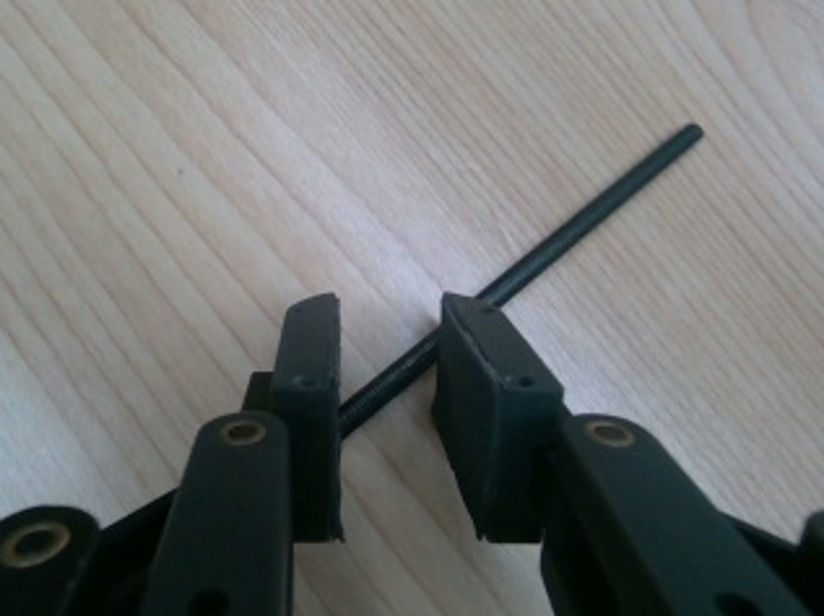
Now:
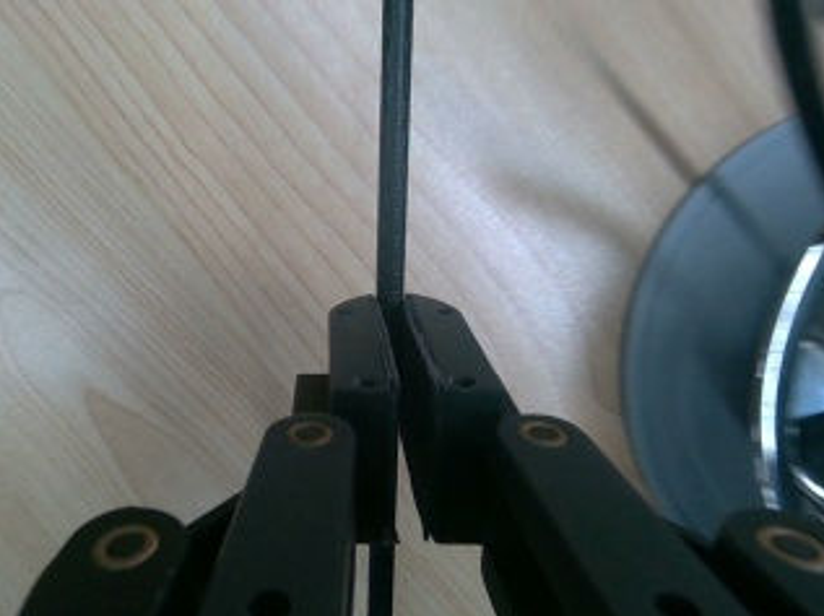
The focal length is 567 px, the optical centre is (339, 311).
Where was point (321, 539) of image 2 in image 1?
on the gripper
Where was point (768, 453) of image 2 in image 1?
out of view
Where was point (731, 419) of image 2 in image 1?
out of view
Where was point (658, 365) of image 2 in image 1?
out of view
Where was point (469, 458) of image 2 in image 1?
on the gripper
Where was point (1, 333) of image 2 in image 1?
out of view
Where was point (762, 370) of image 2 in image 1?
out of view
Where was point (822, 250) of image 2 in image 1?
out of view
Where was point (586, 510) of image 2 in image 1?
on the gripper
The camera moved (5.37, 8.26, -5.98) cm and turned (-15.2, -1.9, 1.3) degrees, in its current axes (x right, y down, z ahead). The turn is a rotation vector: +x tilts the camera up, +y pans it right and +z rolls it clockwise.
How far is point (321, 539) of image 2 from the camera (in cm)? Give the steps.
Same point in image 1: it moves with the camera, so can't triangulate
Depth by eye ≈ 5.4 cm
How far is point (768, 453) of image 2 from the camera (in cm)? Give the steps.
Same point in image 1: out of view, so can't triangulate
Depth by eye ≈ 12.0 cm
